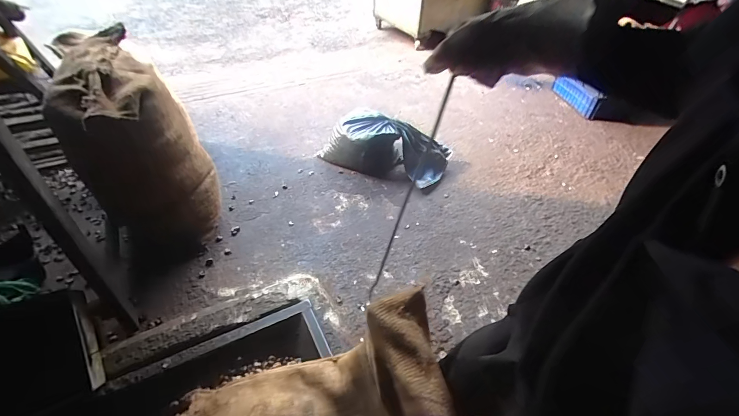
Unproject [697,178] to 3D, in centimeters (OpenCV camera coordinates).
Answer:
(17.7, -1.6, 18.6)

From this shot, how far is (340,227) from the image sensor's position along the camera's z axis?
1.575 m

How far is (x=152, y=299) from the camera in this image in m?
1.243

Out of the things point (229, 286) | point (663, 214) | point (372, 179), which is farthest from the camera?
point (372, 179)

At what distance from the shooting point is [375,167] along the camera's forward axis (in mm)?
1815

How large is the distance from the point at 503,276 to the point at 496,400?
93.4 centimetres

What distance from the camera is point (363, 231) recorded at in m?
1.572

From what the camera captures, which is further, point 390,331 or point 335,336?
point 335,336

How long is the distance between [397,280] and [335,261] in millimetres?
272

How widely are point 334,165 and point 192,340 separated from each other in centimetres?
104.4

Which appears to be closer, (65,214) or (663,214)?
(663,214)

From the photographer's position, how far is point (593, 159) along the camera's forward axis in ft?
6.200

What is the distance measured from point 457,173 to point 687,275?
1.706 metres

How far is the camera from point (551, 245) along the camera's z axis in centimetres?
154.3

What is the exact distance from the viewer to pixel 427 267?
145.8 centimetres

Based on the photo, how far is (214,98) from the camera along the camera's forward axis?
2.146m

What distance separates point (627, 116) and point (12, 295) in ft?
9.821

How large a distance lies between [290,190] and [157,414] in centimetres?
100.1

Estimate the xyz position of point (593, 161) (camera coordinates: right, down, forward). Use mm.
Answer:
(1221, -251, 1878)

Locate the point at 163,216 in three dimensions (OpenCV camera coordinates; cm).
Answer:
(-76.3, 3.2, 127.5)

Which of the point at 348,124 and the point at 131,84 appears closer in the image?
the point at 131,84

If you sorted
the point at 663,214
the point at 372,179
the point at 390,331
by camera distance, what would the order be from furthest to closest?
the point at 372,179, the point at 390,331, the point at 663,214

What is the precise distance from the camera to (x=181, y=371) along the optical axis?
1.065 meters
